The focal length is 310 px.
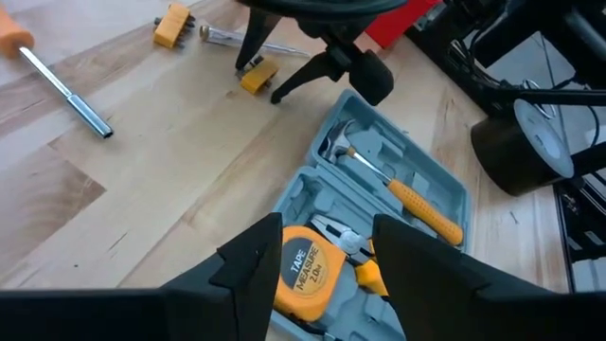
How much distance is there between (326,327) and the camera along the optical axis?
217 mm

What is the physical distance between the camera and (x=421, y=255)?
7.4cm

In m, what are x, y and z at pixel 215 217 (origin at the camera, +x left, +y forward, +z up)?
(0.067, 0.228, -0.033)

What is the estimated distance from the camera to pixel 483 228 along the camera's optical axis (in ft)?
1.33

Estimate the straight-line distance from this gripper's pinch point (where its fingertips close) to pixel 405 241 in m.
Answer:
0.03

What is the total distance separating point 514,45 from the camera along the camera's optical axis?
0.80 metres

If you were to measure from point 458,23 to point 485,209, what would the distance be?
0.32m

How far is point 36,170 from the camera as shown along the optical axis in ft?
0.61

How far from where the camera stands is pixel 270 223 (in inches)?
3.70

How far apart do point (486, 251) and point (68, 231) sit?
428 millimetres

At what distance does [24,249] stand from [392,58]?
0.49m

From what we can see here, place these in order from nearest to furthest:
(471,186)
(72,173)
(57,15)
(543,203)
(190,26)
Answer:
(72,173), (57,15), (190,26), (471,186), (543,203)

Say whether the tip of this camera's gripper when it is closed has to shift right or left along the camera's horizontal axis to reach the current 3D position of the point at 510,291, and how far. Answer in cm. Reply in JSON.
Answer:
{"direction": "right", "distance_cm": 2.8}

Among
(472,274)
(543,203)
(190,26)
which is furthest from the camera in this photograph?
(543,203)

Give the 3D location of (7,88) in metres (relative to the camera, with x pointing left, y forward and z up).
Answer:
(0.193, 0.196, 0.055)

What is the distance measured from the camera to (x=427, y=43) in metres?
0.55

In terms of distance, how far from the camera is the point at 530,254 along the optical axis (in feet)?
1.44

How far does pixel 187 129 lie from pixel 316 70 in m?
0.12

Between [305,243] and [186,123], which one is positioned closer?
[305,243]

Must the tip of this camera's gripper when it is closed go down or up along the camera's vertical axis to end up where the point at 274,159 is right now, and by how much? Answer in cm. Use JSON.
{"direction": "up", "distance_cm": 3.2}

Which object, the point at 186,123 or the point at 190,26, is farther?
the point at 190,26

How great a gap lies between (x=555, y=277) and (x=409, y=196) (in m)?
0.32

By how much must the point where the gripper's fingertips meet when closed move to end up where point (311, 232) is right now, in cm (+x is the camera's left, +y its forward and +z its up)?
(0.5, 12.3, -2.6)

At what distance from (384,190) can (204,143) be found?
0.581ft

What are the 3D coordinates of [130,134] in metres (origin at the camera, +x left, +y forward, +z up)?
(0.129, 0.223, 0.028)

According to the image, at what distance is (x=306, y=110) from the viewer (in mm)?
331

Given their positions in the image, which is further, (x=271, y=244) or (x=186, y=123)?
(x=186, y=123)
